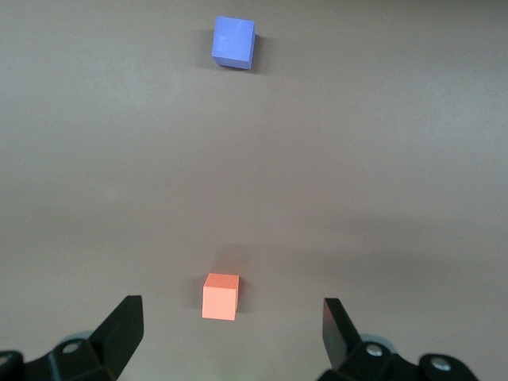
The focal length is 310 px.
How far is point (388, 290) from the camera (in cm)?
61.2
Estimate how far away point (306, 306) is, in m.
0.623
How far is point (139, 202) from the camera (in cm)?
59.3
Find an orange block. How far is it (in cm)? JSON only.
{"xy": [221, 286], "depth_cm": 57.0}
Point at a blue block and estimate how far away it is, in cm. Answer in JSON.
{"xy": [235, 33], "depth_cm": 47.9}
